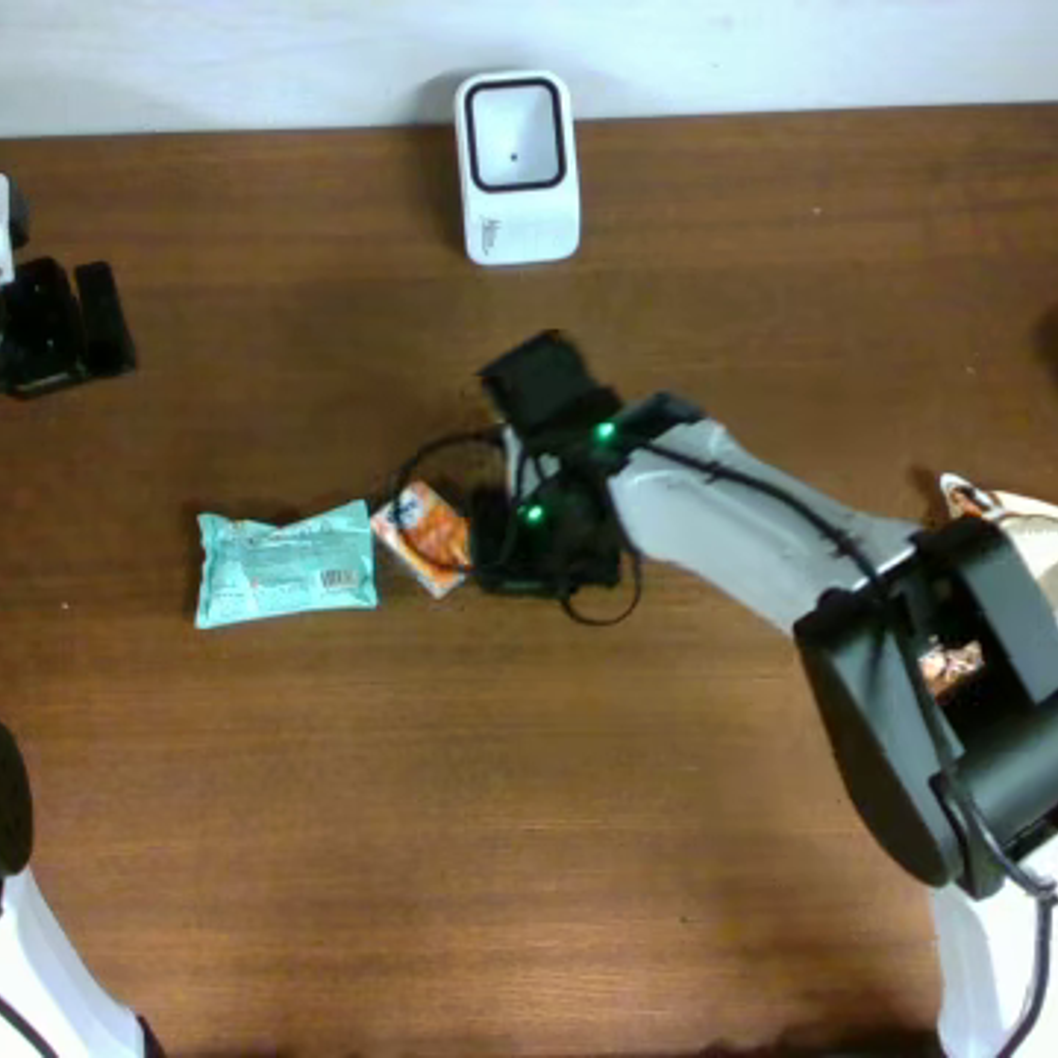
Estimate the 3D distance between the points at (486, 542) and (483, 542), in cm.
0.2
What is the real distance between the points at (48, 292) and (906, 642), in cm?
49.0
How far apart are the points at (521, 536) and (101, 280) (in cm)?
29.1
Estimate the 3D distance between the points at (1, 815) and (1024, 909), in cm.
42.0
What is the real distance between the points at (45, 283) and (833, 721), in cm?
48.5
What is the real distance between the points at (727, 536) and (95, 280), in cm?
40.0
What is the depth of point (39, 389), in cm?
74.6
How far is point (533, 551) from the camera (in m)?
0.835
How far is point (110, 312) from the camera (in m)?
0.756
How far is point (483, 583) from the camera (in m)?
0.841
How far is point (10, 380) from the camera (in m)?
0.736
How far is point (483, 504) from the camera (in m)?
0.855
